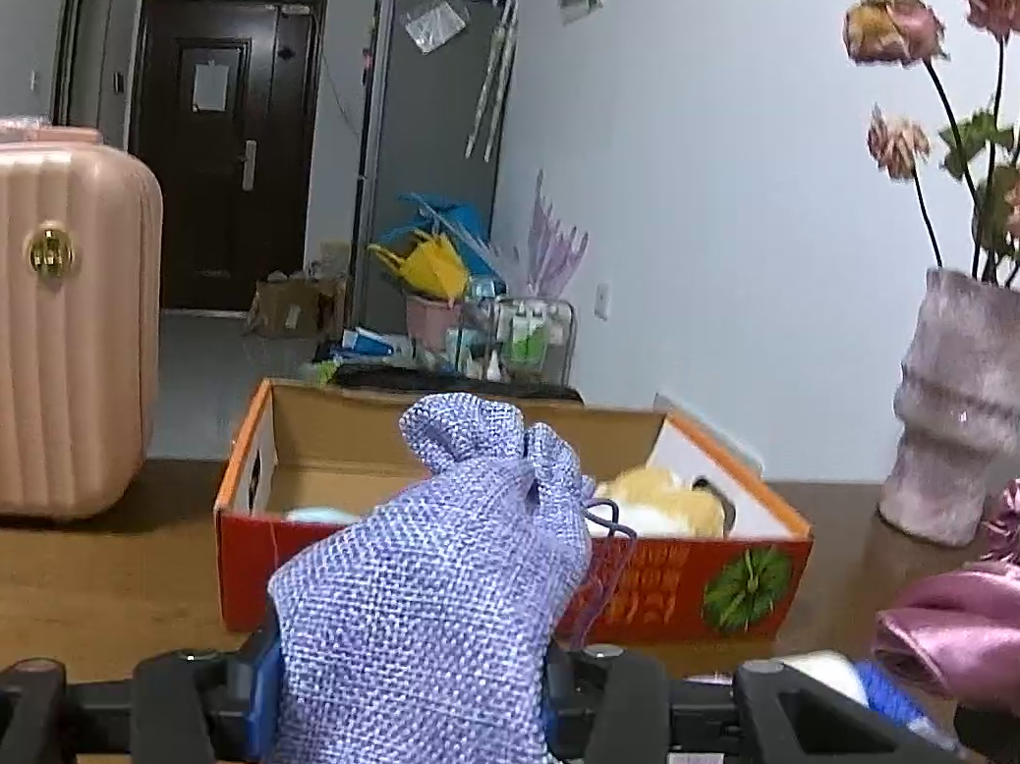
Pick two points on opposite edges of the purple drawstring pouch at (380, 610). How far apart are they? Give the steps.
True size ≈ 5.1 cm
Edges: (274, 605), (557, 621)
Size in pixels = √((557 - 274)² + (621 - 605)²) = 283 px
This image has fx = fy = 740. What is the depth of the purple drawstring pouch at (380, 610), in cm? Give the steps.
Distance from the camera = focal length · true size / size in pixels = 740 · 5.1 / 283 = 13.3 cm
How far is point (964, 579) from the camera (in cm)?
16.7
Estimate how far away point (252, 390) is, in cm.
324.7
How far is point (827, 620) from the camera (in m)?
0.415
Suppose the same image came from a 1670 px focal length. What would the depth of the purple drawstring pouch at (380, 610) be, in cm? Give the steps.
Distance from the camera = focal length · true size / size in pixels = 1670 · 5.1 / 283 = 30.1 cm
